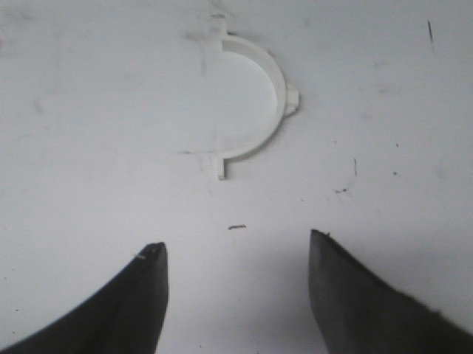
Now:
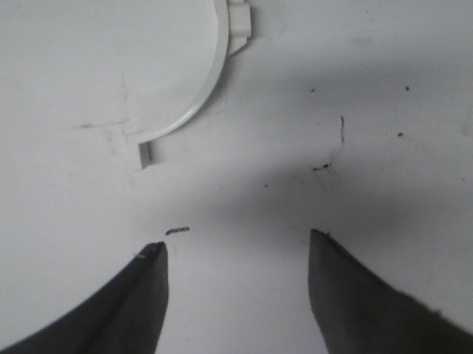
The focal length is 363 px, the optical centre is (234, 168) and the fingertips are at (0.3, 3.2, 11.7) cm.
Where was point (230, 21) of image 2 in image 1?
[287, 97]
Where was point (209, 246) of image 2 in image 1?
[259, 241]
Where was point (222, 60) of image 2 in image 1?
[280, 117]
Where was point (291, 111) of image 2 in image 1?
[321, 153]
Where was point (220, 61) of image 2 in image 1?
[278, 118]
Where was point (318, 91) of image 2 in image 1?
[339, 143]
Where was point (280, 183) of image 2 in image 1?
[312, 199]
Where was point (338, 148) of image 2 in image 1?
[353, 179]
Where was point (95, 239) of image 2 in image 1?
[178, 228]
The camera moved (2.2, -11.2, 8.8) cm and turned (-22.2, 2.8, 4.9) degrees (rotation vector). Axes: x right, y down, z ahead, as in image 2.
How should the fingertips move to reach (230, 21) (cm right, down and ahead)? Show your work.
Same point in image 1: (287, 97)
Lens distortion: small
Without the rotation = (287, 97) rotated by (22.2, -2.8, -4.9) degrees = (262, -74)
Shift in y = -74 - 21 = -95 px
Pixels from centre = -74 - 168 = -242 px
Depth = (focal length · move down - pixels from centre · move ahead) / shift = (363 · (-11.2) - (-242) · 8.8) / (-95) = (-4065.6 - (-2129.6)) / (-95) = -1936 / (-95) = 20.4 cm
Right of the camera = (x - centre x) · depth / focal length = (230 - 234) · 20.4 / 363 = -0.2 cm
Down from the camera = (y - centre y) · depth / focal length = (21 - 168) · 20.4 / 363 = -8.3 cm
Offset = (right, down, depth) - fingertips = (-0.2, -8.3, 20.4) - (0.3, 3.2, 11.7) = (-0.5, -11.5, 8.7) cm
If I closed now, would that point be between the fingertips? no
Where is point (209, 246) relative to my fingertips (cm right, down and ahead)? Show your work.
Same point in image 1: (259, 241)
Lens distortion: small
Without the rotation = (259, 241) rotated by (22.2, -2.8, -4.9) degrees = (241, 97)
Shift in y = 97 - 246 = -149 px
Pixels from centre = 97 - 168 = -71 px
Depth = (focal length · move down - pixels from centre · move ahead) / shift = (363 · (-11.2) - (-71) · 8.8) / (-149) = (-4065.6 - (-624.8)) / (-149) = -3440.8 / (-149) = 23.1 cm
Right of the camera = (x - centre x) · depth / focal length = (209 - 234) · 23.1 / 363 = -1.6 cm
Down from the camera = (y - centre y) · depth / focal length = (246 - 168) · 23.1 / 363 = 5.0 cm
Offset = (right, down, depth) - fingertips = (-1.6, 5.0, 23.1) - (0.3, 3.2, 11.7) = (-1.9, 1.8, 11.4) cm
If I closed now, would that point be between the fingertips? no
